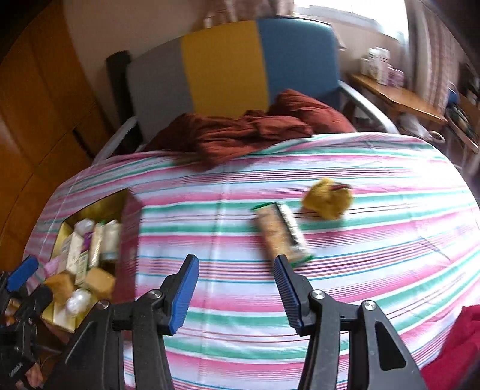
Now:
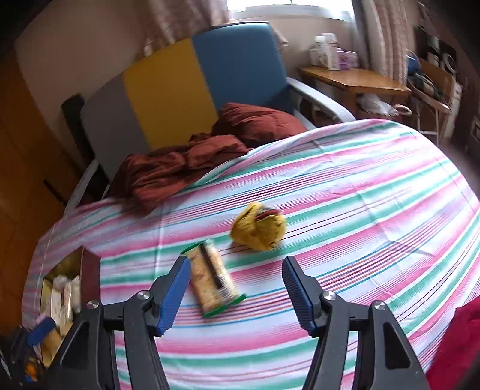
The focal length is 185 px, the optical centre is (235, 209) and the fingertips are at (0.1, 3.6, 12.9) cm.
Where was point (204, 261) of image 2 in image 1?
[278, 218]
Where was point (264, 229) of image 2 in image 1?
[339, 199]
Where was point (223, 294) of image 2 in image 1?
[295, 251]
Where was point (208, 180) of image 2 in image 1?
[275, 151]
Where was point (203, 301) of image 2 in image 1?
[274, 257]
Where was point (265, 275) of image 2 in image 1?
[330, 241]
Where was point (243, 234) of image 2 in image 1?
[317, 200]
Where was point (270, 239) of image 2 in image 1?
[340, 209]
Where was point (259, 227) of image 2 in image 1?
[334, 197]
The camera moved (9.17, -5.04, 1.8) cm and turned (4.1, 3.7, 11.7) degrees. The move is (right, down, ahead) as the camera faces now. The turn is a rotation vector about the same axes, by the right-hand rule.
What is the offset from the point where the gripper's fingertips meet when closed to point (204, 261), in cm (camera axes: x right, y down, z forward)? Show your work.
In image 1: (278, 218)
Lens distortion: small
Without the rotation = (278, 218) rotated by (-4.1, -3.7, -11.7) degrees = (268, 223)
Parallax in x = 268 - 204 = 64 px
Pixels from centre = 268 - 235 = 33 px
Depth = (focal length * move right - pixels from centre * move ahead) / parallax = (185 * 9.17 - 33 * 1.8) / 64 = (1696.45 - 59.4) / 64 = 1637.05 / 64 = 25.6 cm
Right of the camera: about -4.6 cm
Down from the camera: about 7.3 cm
Offset = (right, down, depth) - fingertips = (-4.6, 7.3, 25.6) - (0.1, 3.6, 12.9) = (-4.7, 3.7, 12.7) cm
Between the fingers? no
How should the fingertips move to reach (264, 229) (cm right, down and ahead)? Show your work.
In image 1: (339, 199)
Lens distortion: too large to triangulate
Depth: about 22.9 cm
Right of the camera = (x - centre x) * depth / focal length = (264 - 235) * 22.9 / 185 = 3.6 cm
Down from the camera = (y - centre y) * depth / focal length = (229 - 209) * 22.9 / 185 = 2.5 cm
Offset = (right, down, depth) - fingertips = (3.6, 2.5, 22.9) - (0.1, 3.6, 12.9) = (3.5, -1.1, 10.0) cm
Between the fingers? no
